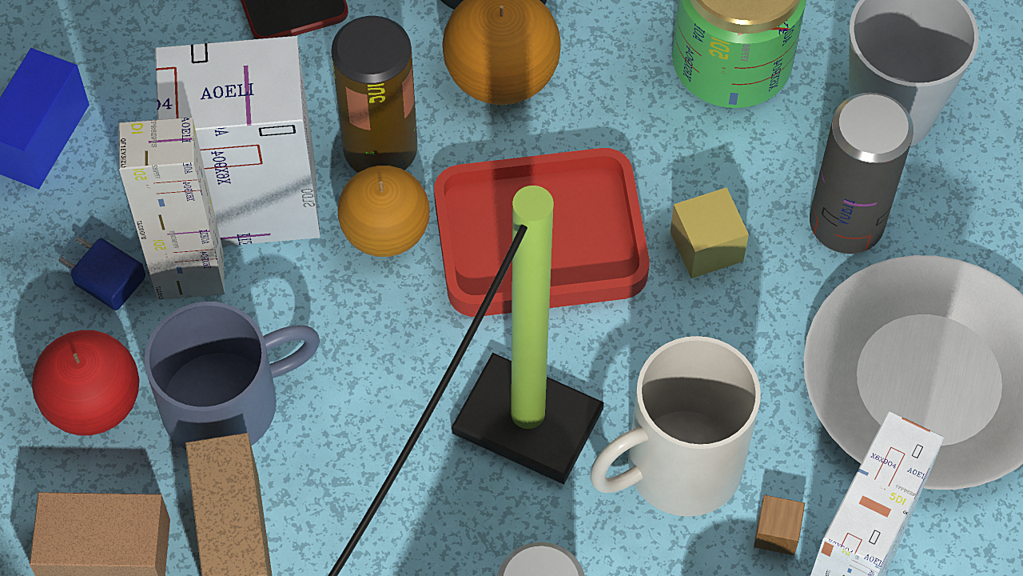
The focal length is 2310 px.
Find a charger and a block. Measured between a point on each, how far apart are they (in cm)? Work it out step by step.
Charger: pixel (106, 273), depth ≈ 157.5 cm
Block: pixel (779, 525), depth ≈ 148.8 cm
Difference across the image ≈ 47.7 cm
Depth difference = 157.5 - 148.8 = 8.7 cm
Straight-line distance = sqrt(difference across the image^2 + depth difference^2) = sqrt(47.7^2 + 8.7^2) = 48.5 cm
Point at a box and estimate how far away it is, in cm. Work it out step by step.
Position in the image: (172, 206)
Edges: (133, 217), (211, 199)
Size in pixels = sqrt((211 - 133)^2 + (217 - 199)^2) = 80 px
Physical size ≈ 5.1 cm
Depth = focal length * physical size / size in pixels = 2310 * 5.1 / 80 = 147.3 cm
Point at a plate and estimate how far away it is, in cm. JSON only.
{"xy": [923, 363], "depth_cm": 156.6}
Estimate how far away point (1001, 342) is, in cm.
157.0
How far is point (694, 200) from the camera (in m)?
1.583
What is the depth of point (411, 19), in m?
1.697
